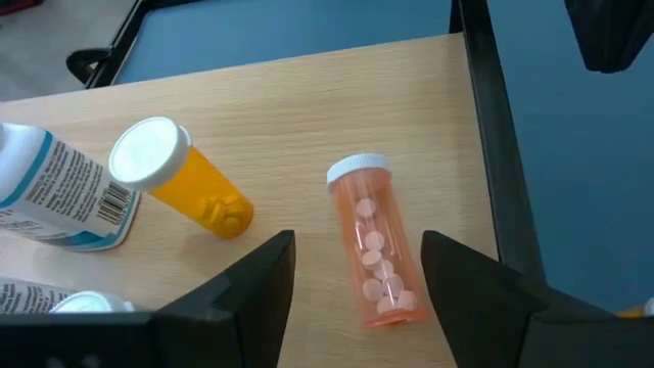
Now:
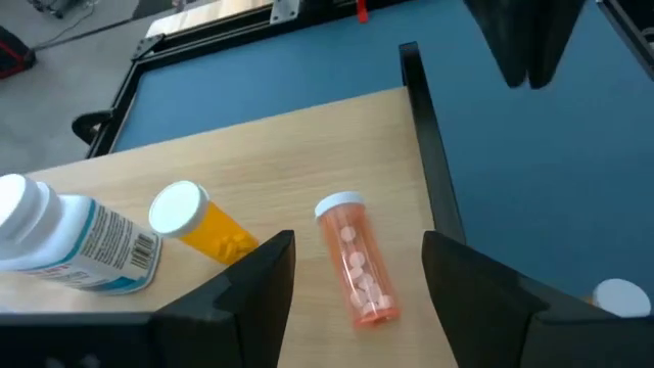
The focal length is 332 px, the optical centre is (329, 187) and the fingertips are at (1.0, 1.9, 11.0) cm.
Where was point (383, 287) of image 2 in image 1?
[405, 280]
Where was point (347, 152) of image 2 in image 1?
[377, 107]
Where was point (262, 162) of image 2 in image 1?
[269, 111]
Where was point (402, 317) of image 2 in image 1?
[427, 319]
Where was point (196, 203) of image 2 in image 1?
[172, 148]
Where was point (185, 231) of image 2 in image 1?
[156, 182]
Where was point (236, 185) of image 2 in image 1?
[235, 136]
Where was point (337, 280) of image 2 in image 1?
[349, 264]
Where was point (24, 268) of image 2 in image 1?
out of view
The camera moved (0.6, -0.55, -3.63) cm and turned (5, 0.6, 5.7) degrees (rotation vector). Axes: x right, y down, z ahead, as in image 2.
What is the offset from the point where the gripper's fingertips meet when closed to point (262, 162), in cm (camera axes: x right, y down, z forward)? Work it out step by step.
In image 1: (269, 111)
Lens distortion: small
With the camera's turn undone = (269, 111) rotated by (-5, -0.6, -5.7) degrees = (261, 147)
Disparity in y = 147 - 162 = -15 px
Pixels from centre = 147 - 187 = -40 px
Depth = (focal length * move down - pixels from centre * move ahead) / disparity = (332 * (-0.55) - (-40) * (-3.63)) / (-15) = (-182.6 - 145.2) / (-15) = -327.8 / (-15) = 21.9 cm
Right of the camera = (x - centre x) * depth / focal length = (262 - 329) * 21.9 / 332 = -4.4 cm
Down from the camera = (y - centre y) * depth / focal length = (162 - 187) * 21.9 / 332 = -1.6 cm
Offset = (right, down, depth) - fingertips = (-4.4, -1.6, 21.9) - (1.0, 1.9, 11.0) = (-5.4, -3.5, 10.9) cm
Between the fingers? no
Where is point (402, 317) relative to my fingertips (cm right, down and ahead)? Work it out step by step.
In image 1: (427, 319)
Lens distortion: small
With the camera's turn undone = (427, 319) rotated by (-5, -0.6, -5.7) degrees = (441, 342)
Disparity in x = 441 - 402 = 39 px
Pixels from centre = 441 - 329 = 112 px
Depth = (focal length * move right - pixels from centre * move ahead) / disparity = (332 * 0.6 - 112 * (-3.63)) / 39 = (199.2 - (-406.56)) / 39 = 605.76 / 39 = 15.5 cm
Right of the camera = (x - centre x) * depth / focal length = (402 - 329) * 15.5 / 332 = 3.4 cm
Down from the camera = (y - centre y) * depth / focal length = (317 - 187) * 15.5 / 332 = 6.1 cm
Offset = (right, down, depth) - fingertips = (3.4, 6.1, 15.5) - (1.0, 1.9, 11.0) = (2.4, 4.2, 4.5) cm
Between the fingers? no
